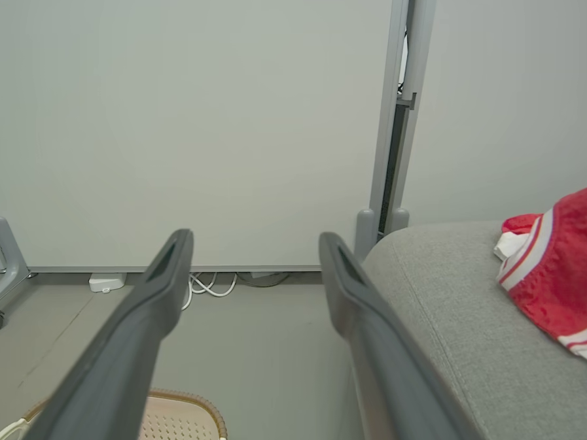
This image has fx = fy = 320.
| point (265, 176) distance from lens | 0.737 metres. |
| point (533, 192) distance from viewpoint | 0.775 metres. |
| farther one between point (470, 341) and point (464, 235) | Point (464, 235). |
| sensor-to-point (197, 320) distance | 0.776 metres. |
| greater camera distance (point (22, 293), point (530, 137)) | Point (22, 293). |
